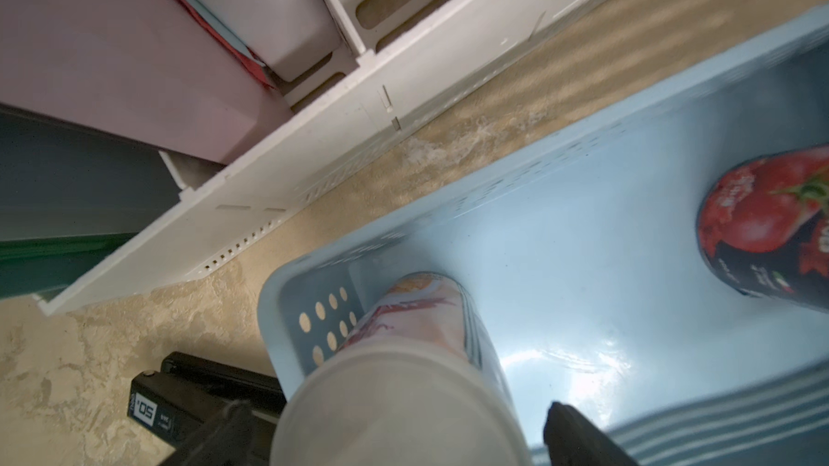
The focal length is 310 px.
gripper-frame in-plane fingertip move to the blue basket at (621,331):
right 4.9 inches, then down 1.3 inches
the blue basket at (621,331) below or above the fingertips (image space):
above
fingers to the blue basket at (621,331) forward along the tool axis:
2.9 inches
